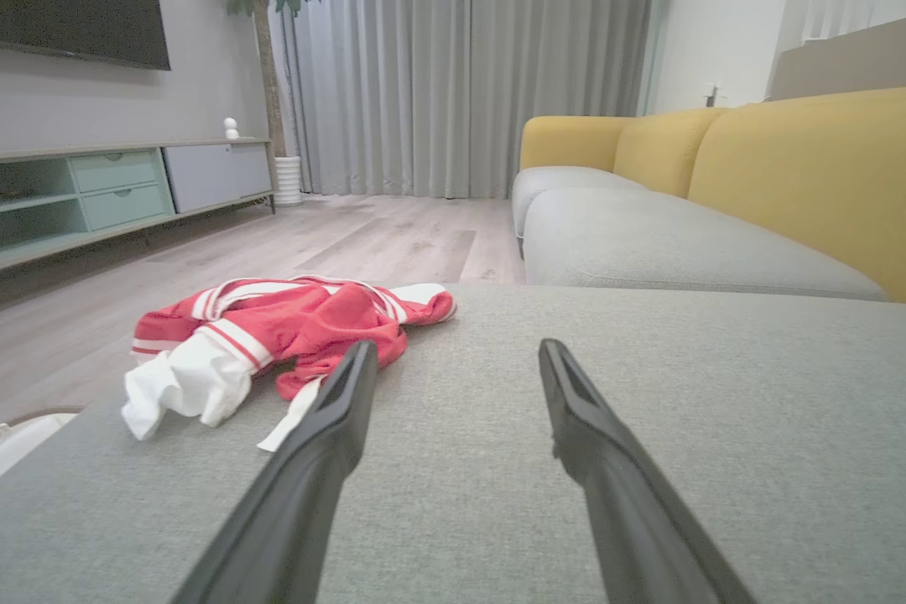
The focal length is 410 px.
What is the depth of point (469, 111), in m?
3.46
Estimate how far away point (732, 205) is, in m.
1.26
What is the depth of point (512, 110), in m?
3.43
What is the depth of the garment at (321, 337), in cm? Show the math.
True size ~ 23.8 cm
Edges: (136, 367), (448, 318)
Apparent size = sqrt((448 - 136)**2 + (367 - 318)**2) = 316 px
Distance = focal length * true size / apparent size = 410 * 23.8 / 316 = 30.9 cm
